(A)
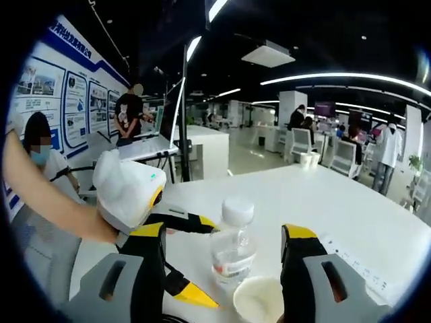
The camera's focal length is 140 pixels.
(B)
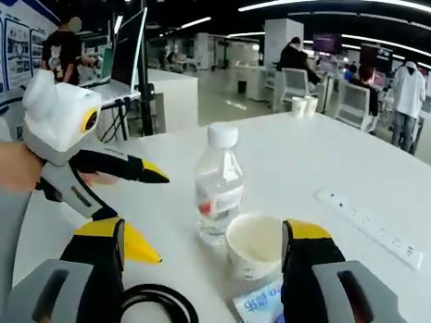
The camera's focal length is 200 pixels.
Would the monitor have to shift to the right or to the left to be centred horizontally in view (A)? Left.
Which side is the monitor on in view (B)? Left.
